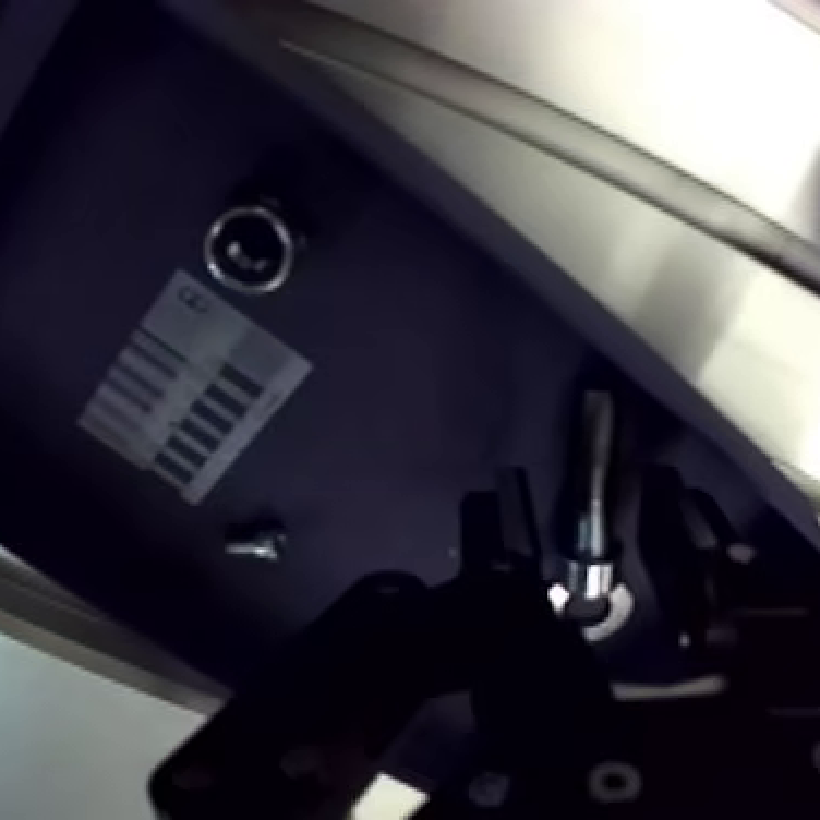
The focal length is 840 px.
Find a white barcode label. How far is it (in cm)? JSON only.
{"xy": [206, 374], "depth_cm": 18.0}
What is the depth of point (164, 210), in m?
0.162
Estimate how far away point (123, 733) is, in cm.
23.6
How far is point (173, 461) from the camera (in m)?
0.191
